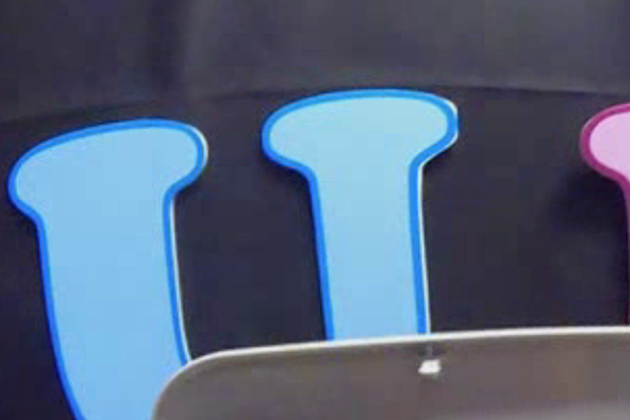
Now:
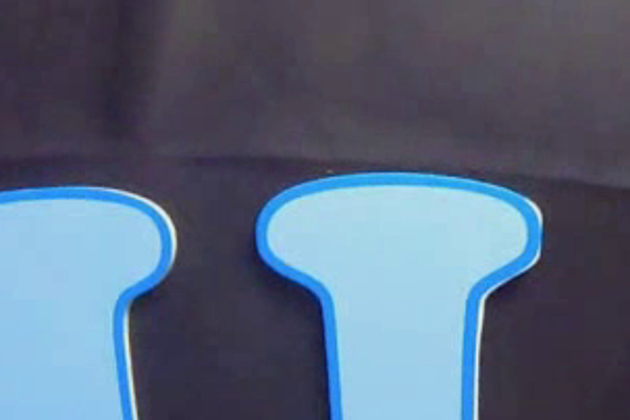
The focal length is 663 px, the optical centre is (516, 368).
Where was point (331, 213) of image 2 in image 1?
[311, 119]
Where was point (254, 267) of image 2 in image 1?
[262, 162]
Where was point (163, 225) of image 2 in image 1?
[198, 140]
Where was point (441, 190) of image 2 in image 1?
[386, 98]
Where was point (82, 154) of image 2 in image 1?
[138, 101]
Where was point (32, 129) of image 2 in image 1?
[98, 85]
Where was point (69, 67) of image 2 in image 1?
[123, 42]
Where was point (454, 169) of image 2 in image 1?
[395, 85]
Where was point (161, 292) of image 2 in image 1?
[197, 185]
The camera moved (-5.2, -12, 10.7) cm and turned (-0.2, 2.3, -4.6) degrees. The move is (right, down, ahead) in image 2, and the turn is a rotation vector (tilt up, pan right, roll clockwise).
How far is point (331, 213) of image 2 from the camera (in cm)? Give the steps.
In image 1: (311, 119)
Lens distortion: too large to triangulate
Depth ≈ 28.6 cm
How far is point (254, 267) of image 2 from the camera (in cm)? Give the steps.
In image 1: (262, 162)
Lens distortion: too large to triangulate
Depth ≈ 28.8 cm
